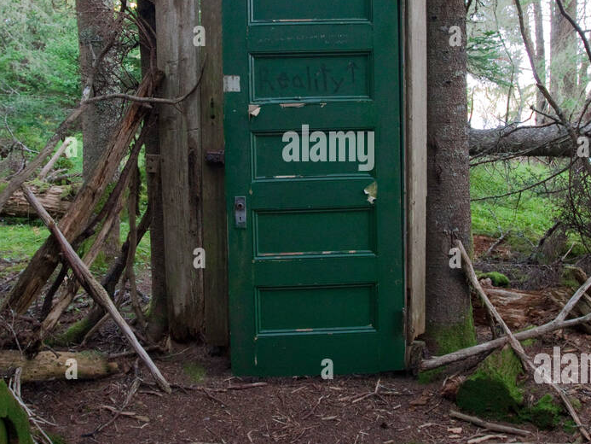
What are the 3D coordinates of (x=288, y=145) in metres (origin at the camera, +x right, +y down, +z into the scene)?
(-0.05, -0.57, 4.68)

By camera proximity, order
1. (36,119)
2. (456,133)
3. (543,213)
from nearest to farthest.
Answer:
(456,133)
(543,213)
(36,119)

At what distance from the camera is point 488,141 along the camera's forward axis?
8.92 m

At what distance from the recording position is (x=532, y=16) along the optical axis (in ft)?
80.5

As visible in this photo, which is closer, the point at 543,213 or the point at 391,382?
the point at 391,382

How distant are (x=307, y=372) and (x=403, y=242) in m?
1.23

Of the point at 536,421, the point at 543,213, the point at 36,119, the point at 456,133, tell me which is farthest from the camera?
the point at 36,119

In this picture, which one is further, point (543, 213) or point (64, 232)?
point (543, 213)

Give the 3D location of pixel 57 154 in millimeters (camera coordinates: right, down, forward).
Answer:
(-1751, -500, 4740)

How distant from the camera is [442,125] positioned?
16.0ft

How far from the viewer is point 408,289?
4.83 meters

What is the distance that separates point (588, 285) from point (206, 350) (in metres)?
3.07

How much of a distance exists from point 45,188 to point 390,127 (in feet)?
29.4

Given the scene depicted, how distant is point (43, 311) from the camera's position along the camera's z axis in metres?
5.02

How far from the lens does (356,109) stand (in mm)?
4612

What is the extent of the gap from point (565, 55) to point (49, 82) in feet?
50.7

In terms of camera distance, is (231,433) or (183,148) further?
(183,148)

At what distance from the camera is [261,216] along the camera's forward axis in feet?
15.7

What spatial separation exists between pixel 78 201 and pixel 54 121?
33.2 feet

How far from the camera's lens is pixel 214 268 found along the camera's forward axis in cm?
512

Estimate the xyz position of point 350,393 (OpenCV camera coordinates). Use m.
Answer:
(0.41, 1.24, 4.66)

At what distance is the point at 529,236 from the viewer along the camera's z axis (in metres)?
9.64

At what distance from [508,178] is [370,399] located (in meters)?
6.64
